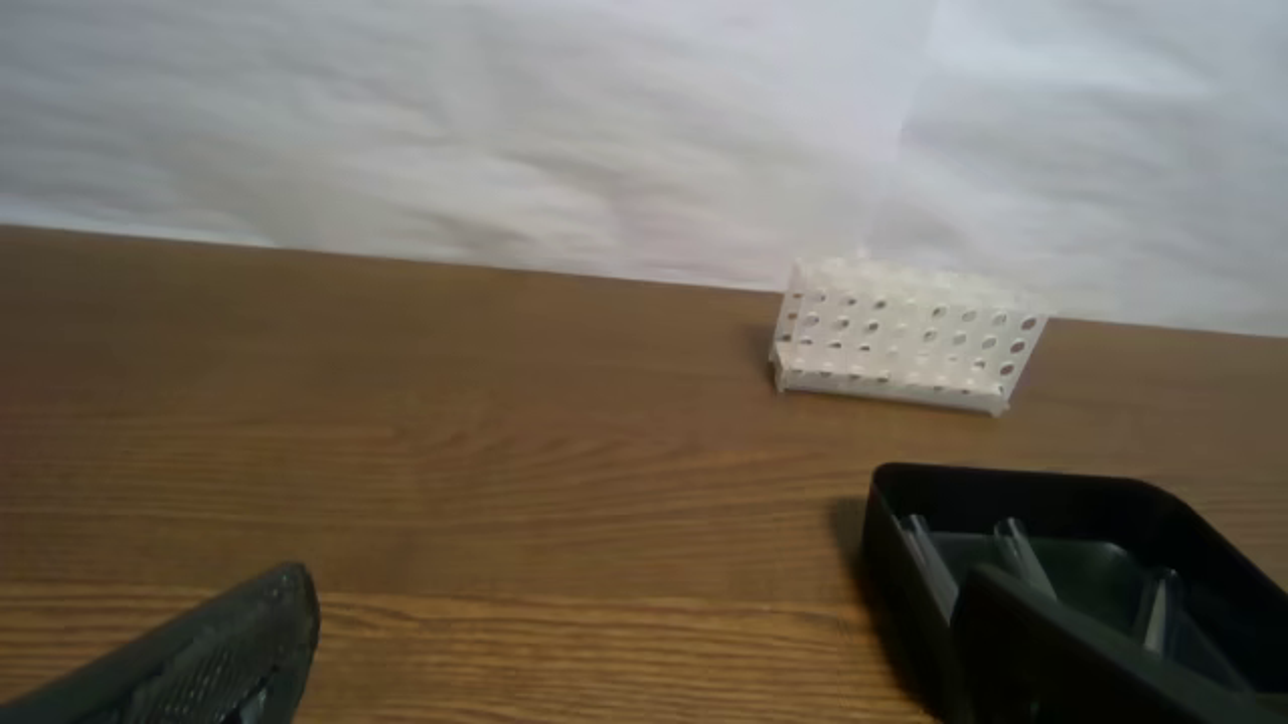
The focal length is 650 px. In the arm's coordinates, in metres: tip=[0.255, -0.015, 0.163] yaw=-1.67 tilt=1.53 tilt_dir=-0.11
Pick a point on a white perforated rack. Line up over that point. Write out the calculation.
White perforated rack: at (896, 332)
Going straight down, the gripper lands: below the image
Offset right in the image: about 0.198 m
Offset up in the image: about 0.363 m
Image right, in the arm's axes = (cos(yaw), sin(yaw)) = (cos(-1.67), sin(-1.67)) = (-0.099, -0.995)
Image up, in the arm's axes = (-sin(yaw), cos(yaw)) = (0.995, -0.099)
Move = offset right * image right + offset up * image up = 0.198 * (-0.099, -0.995) + 0.363 * (0.995, -0.099) = (0.342, -0.233) m
Target = tip + move = (0.255, -0.015) + (0.342, -0.233) = (0.597, -0.248) m
Length of the move = sqrt(0.342^2 + (-0.233)^2) = 0.414 m
Lined up already (within 0.02 m)? 0.414 >= 0.02, so no
